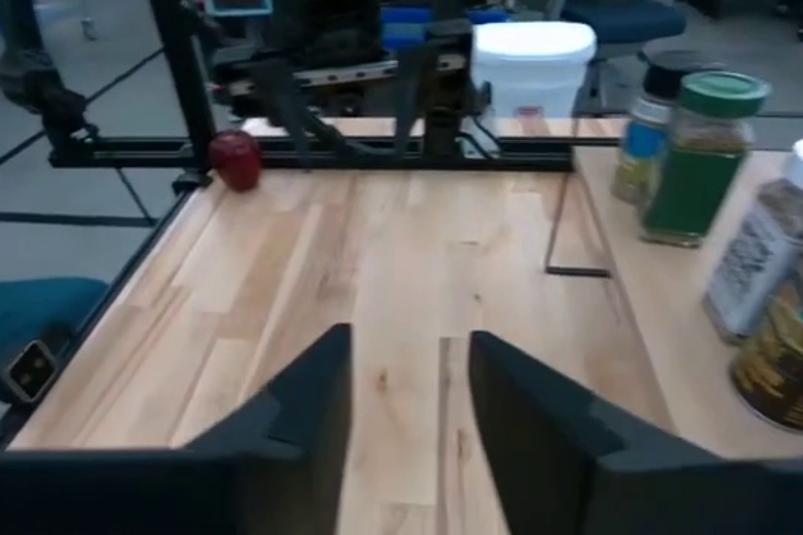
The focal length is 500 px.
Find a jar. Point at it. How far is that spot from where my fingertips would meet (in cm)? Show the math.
Where the fingertips would meet: at (416, 349), depth ≈ 10.9 cm
Jar: at (721, 96), depth ≈ 28.1 cm
Forward = object depth − fingertip depth = 28.1 − 10.9 = 17.2 cm
Right of the fingertips ≈ 19.3 cm
Down from the fingertips ≈ -11.6 cm
Distance = √(forward² + right² + down²) = √(17.2² + 19.3² + (-11.6)²) = 28.3 cm
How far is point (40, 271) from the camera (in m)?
1.825
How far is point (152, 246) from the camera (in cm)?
63.1
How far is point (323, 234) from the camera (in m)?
0.632
